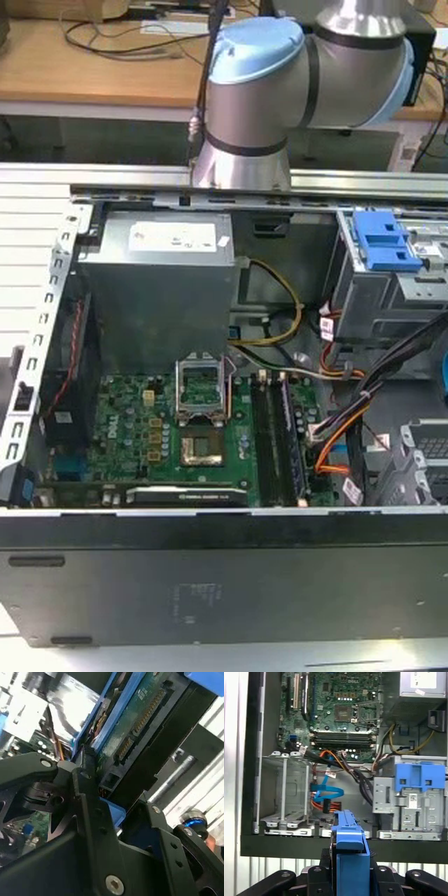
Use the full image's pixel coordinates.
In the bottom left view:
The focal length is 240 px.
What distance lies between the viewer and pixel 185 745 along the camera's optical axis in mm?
304

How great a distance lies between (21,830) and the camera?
53.3 cm

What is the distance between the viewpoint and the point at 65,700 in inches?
16.72

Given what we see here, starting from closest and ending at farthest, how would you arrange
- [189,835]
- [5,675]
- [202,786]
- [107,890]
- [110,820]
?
[107,890] < [110,820] < [189,835] < [5,675] < [202,786]

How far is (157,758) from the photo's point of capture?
0.112 metres

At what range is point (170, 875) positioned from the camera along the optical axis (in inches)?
3.14

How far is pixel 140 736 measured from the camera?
111 mm

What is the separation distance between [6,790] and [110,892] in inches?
2.10

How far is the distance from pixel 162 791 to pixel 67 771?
0.244 metres

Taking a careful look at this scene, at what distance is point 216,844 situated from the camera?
3.073 feet

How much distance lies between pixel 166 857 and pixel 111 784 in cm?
4.8

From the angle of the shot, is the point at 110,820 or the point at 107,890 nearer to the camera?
the point at 107,890

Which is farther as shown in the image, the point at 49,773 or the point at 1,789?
the point at 49,773

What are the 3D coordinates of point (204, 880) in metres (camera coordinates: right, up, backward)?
(0.040, -0.042, -0.104)

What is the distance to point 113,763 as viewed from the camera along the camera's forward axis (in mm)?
117

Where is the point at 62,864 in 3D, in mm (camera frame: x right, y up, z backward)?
(-15, -24, -70)

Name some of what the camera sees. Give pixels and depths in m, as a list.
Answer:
- disk (155, 707): 0.104 m

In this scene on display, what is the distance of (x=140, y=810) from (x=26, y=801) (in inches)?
2.34
